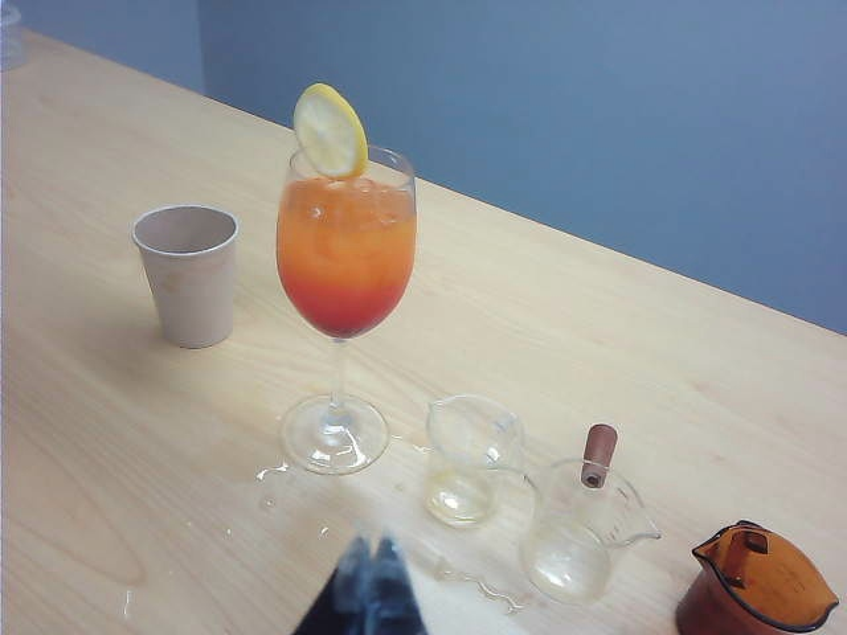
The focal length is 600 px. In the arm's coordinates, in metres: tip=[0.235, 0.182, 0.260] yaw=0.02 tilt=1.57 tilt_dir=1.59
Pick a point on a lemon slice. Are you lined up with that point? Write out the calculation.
Lemon slice: pixel (327, 126)
Going straight down, the gripper lands: below the picture
Error right in the picture ≈ -0.052 m
Error up in the picture ≈ 0.267 m
Picture right, in the arm's axes = (cos(yaw), sin(yaw)) = (cos(0.02), sin(0.02)) = (1.000, 0.020)
Picture up, in the arm's axes = (-sin(yaw), cos(yaw)) = (-0.020, 1.000)
Move = error right · picture right + error up · picture up = -0.052 · (1.000, 0.020) + 0.267 · (-0.020, 1.000) = (-0.057, 0.266) m
Target = tip + move = (0.235, 0.182) + (-0.057, 0.266) = (0.178, 0.448) m
Distance to move = √((-0.057)² + 0.266²) = 0.272 m
Lined up (within 0.02 m)? 0.272 ≥ 0.02, so no
